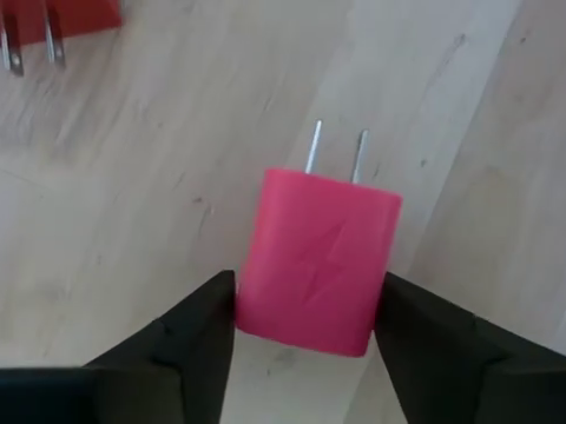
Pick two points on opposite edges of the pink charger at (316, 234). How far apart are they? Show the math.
Real size ≈ 3.1 cm
Edges: (256, 221), (388, 251)
Size in the image = √((388 - 256)² + (251 - 221)²) = 135 px
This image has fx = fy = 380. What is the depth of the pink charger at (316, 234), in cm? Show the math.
Distance = focal length × real size / size in the image = 380 × 3.1 / 135 = 8.7 cm
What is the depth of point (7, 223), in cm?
12.0
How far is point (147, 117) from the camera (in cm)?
11.9
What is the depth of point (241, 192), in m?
0.117
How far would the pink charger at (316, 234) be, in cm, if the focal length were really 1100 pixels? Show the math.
Distance = focal length × real size / size in the image = 1100 × 3.1 / 135 = 25.3 cm
